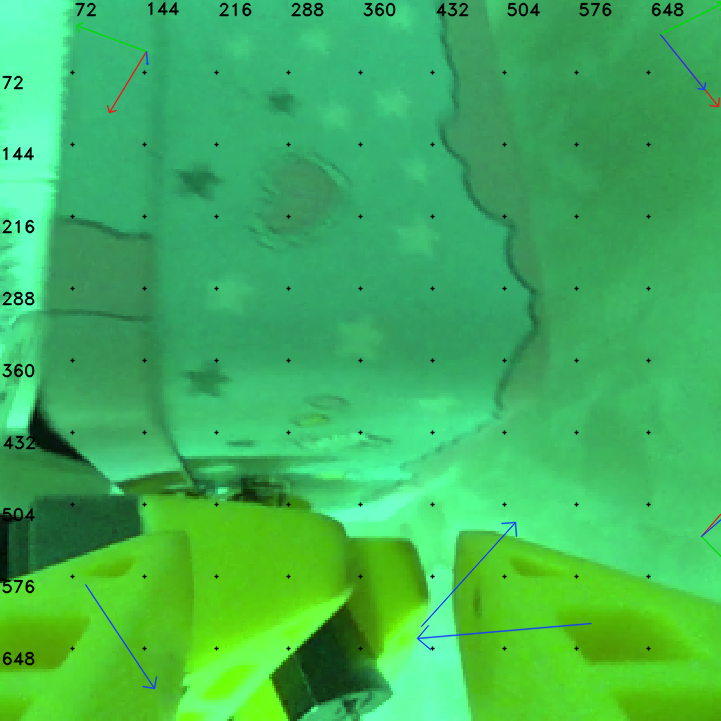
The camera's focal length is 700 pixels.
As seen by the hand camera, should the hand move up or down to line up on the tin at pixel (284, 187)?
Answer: Should be up.
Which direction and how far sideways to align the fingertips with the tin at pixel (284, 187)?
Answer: Just about 0.006 m to the left.
